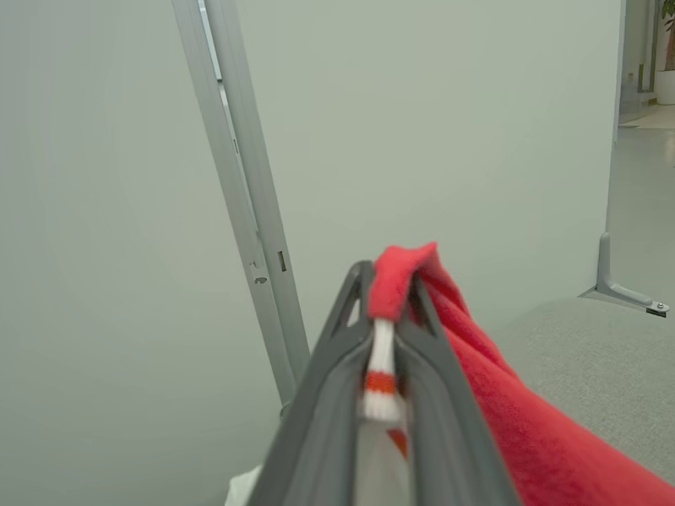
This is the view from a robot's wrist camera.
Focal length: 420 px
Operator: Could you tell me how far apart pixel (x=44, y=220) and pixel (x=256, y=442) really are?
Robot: approximately 47.0 cm
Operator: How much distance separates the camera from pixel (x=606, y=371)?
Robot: approximately 47.7 cm
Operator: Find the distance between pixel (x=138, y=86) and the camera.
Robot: approximately 51.0 cm
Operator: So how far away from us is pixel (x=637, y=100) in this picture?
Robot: approximately 385.8 cm
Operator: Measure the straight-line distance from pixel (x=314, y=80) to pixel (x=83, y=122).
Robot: approximately 31.5 cm
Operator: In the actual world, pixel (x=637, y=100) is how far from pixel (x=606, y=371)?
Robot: approximately 461.3 cm
